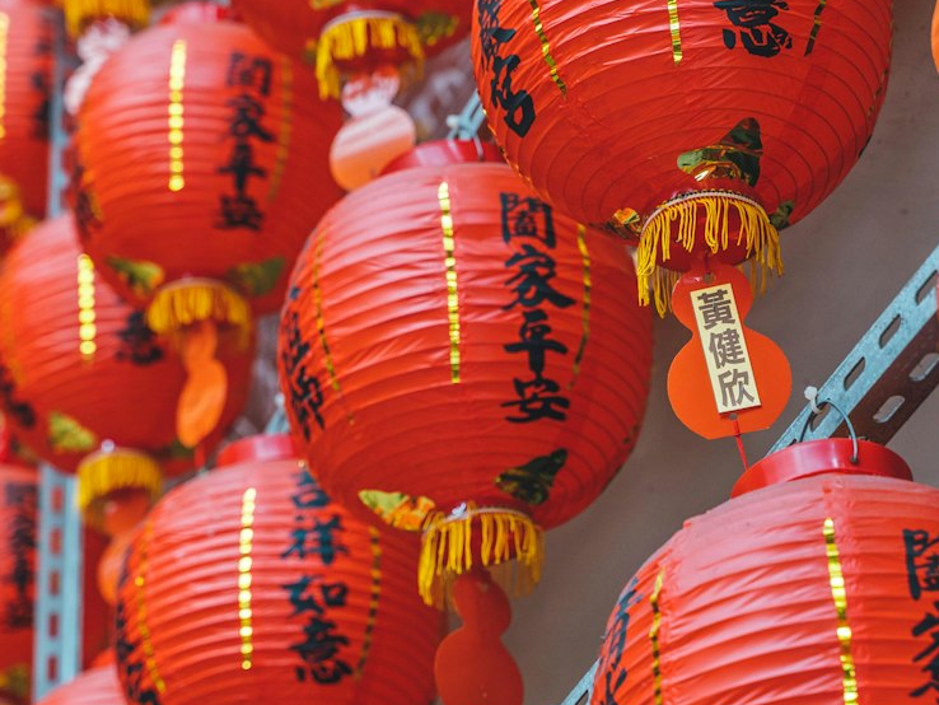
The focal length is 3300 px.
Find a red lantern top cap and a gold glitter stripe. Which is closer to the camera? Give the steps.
Red lantern top cap: pixel (823, 463), depth ≈ 227.0 cm
Gold glitter stripe: pixel (848, 666), depth ≈ 205.6 cm
Compare the depths: 205.6 < 227.0
Closer to the camera: gold glitter stripe
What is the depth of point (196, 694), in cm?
284.1
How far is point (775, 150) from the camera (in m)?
2.42
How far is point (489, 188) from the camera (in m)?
2.70
